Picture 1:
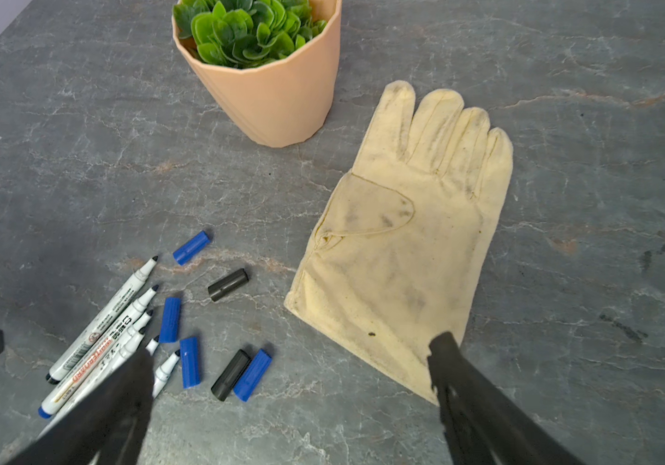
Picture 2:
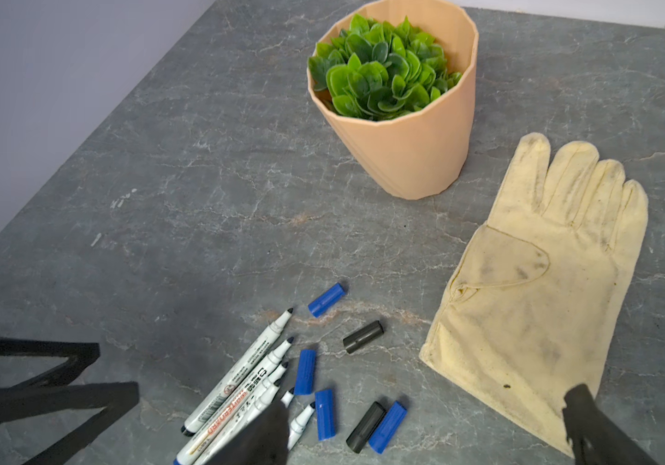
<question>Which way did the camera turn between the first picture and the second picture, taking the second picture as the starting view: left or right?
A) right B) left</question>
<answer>A</answer>
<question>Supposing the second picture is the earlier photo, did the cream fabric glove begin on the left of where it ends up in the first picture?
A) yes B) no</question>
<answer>B</answer>
